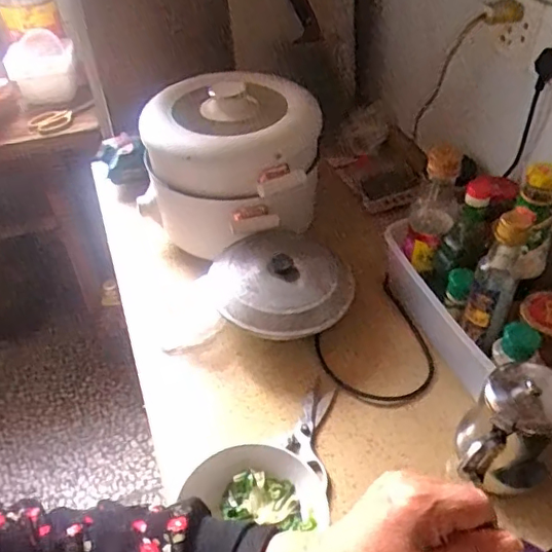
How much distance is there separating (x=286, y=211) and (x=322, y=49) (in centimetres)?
42.5

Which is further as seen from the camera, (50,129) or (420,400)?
(50,129)

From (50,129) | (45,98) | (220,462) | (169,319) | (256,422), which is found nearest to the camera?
(220,462)

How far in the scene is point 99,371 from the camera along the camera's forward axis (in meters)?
1.723

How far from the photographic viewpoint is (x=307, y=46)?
3.496ft

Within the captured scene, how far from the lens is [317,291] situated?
75.4 cm

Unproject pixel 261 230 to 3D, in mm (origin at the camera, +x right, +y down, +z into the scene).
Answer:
(-21, -66, 837)

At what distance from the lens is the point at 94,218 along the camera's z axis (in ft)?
5.038

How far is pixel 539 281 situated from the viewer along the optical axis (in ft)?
2.408

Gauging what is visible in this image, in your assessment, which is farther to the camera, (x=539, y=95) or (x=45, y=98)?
(x=45, y=98)

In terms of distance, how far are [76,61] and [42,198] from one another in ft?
1.218

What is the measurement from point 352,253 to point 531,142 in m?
0.349

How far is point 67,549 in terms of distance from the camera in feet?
1.156

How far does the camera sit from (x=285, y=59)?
3.683ft

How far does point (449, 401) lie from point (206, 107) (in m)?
0.522

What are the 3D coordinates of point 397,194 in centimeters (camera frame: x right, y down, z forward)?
(21.1, -14.1, 100.2)

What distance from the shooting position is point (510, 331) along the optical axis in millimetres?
651

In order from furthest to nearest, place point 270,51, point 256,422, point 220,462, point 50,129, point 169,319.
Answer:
1. point 50,129
2. point 270,51
3. point 169,319
4. point 256,422
5. point 220,462

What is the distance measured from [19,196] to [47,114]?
23.1cm

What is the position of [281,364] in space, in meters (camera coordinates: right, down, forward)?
(0.007, 0.120, 0.775)

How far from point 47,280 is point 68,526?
55.16 inches

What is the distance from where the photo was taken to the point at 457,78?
843mm

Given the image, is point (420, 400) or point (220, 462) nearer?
point (220, 462)
